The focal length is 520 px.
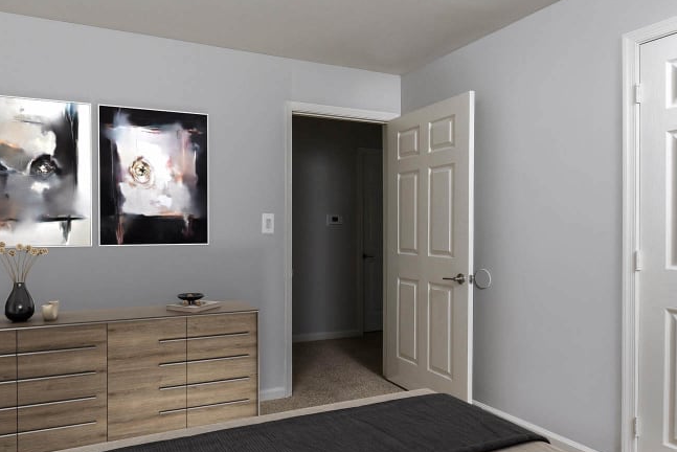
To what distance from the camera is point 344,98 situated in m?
4.17

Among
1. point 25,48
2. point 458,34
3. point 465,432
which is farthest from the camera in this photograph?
point 458,34

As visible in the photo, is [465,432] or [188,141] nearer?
[465,432]

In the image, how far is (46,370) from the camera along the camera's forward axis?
99.6 inches

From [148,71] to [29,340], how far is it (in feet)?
6.15

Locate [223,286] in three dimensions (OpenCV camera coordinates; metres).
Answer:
(-0.83, 0.43, 3.61)

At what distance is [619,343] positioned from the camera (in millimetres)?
2780

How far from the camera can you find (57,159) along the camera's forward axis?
3052 mm

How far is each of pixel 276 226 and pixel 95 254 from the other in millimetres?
1293

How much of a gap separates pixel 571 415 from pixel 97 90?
11.3ft

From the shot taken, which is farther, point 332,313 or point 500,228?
point 332,313

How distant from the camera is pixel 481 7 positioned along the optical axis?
10.5ft

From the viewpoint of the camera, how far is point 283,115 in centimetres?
390

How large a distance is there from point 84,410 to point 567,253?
2798 millimetres

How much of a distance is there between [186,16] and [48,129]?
1.08 m

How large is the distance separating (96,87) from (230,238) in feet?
4.30

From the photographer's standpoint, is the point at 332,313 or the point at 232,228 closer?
the point at 232,228

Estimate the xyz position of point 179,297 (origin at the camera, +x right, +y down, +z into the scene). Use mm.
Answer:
(-998, 450, 3138)

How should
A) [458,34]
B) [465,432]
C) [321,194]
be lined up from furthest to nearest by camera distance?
[321,194] > [458,34] > [465,432]

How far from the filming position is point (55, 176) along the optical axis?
304 cm

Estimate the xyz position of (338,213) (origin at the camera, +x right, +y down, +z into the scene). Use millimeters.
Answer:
(-20, -130, 6104)

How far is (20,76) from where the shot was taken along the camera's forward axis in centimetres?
300

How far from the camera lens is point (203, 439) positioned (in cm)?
152
